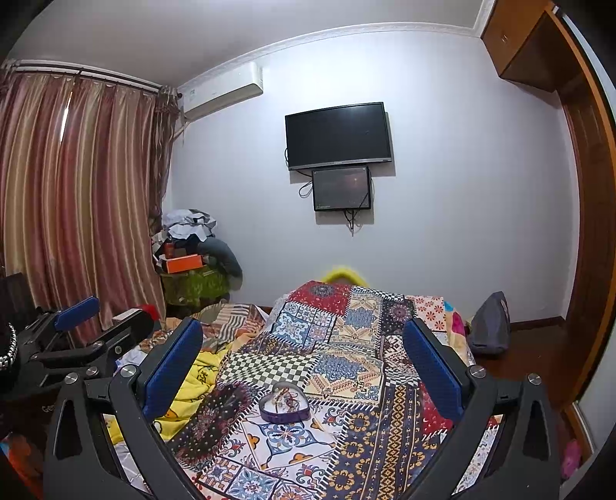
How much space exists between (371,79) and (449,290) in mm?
1653

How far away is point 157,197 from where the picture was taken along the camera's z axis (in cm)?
198.7

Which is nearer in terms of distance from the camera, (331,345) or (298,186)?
(331,345)

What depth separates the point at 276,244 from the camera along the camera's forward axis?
6.137ft

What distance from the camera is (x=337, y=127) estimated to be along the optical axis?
1452 millimetres

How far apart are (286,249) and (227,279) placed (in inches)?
24.55

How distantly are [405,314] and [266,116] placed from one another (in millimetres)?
1734

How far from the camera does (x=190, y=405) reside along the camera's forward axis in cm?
50.6

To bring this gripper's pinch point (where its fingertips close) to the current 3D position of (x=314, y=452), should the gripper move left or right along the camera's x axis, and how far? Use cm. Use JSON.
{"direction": "right", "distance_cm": 2.3}

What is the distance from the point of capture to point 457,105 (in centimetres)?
116.3

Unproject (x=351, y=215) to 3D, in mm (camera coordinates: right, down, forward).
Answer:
(357, -275, 1620)

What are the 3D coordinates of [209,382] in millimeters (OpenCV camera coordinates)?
(-276, 388, 611)

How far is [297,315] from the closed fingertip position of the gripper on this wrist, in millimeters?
789

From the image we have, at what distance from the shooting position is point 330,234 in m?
1.70

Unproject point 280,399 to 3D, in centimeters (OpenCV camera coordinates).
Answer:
(-4.1, 30.1, 42.8)

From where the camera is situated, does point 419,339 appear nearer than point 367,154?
Yes

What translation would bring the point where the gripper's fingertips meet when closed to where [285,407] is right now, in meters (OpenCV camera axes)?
(-0.031, 0.270, 0.277)

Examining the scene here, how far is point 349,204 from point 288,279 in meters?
0.76

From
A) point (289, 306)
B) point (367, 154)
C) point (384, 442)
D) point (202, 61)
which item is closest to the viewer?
point (384, 442)

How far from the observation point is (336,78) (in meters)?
1.43

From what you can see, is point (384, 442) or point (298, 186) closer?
point (384, 442)

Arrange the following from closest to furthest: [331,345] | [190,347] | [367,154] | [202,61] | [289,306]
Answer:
[190,347] → [331,345] → [289,306] → [367,154] → [202,61]

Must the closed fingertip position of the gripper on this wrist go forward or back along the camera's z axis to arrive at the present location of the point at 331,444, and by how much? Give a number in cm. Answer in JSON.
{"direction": "forward", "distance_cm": 19.4}

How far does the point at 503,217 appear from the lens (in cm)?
120.7

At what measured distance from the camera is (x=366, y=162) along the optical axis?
1449 millimetres

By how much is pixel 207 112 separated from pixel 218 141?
0.39 metres

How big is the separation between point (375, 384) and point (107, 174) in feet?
7.20
